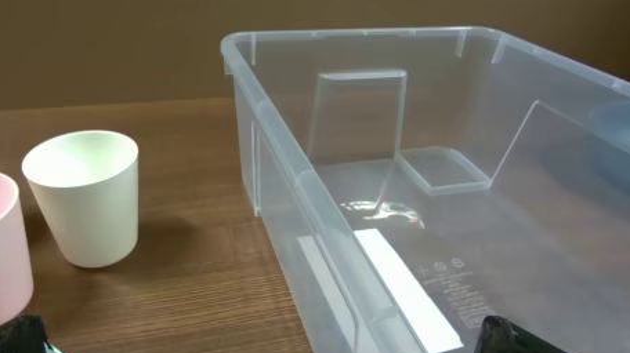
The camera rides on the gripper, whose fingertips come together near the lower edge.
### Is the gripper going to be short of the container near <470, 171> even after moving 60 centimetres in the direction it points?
no

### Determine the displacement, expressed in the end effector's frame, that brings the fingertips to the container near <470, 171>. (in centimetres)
right 21.4 centimetres; down 12.3 centimetres; forward 34.9 centimetres

